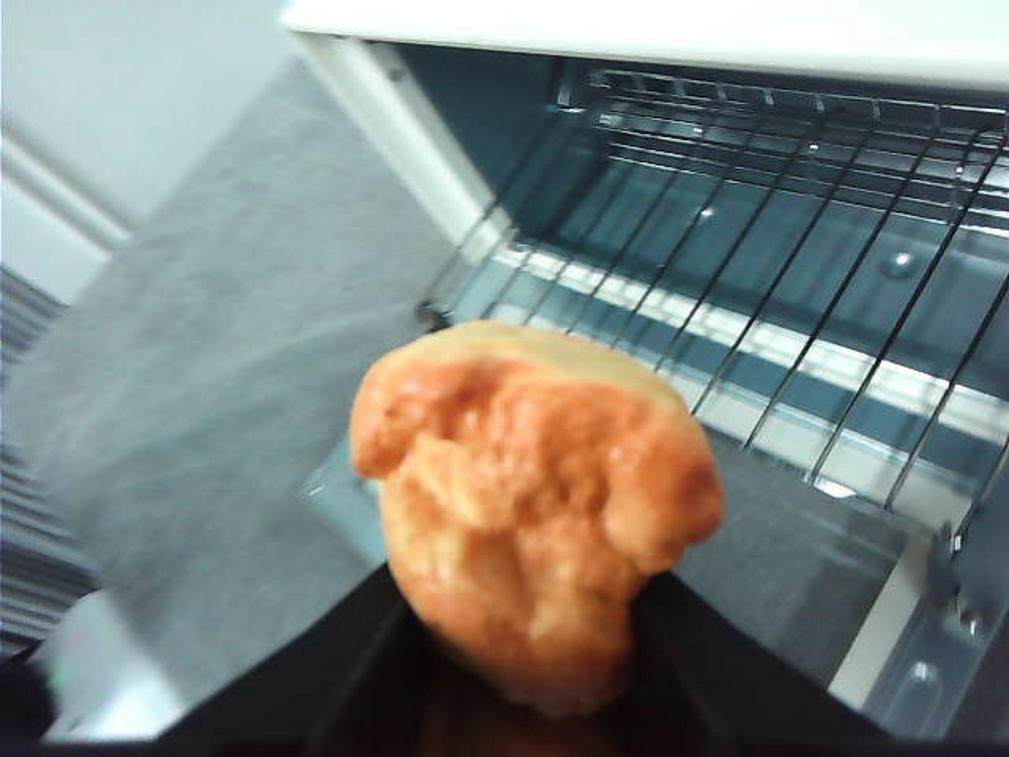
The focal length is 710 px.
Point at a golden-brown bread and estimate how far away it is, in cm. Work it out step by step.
Position in the image: (544, 466)
Edges: (355, 403), (648, 574)
Apparent size = √((648 − 355)² + (574 − 403)²) = 339 px
Real size ≈ 4.2 cm
Depth = focal length × real size ÷ apparent size = 710 × 4.2 ÷ 339 = 8.8 cm
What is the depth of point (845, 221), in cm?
33.2
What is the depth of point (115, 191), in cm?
138.8
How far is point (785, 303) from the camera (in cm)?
32.8
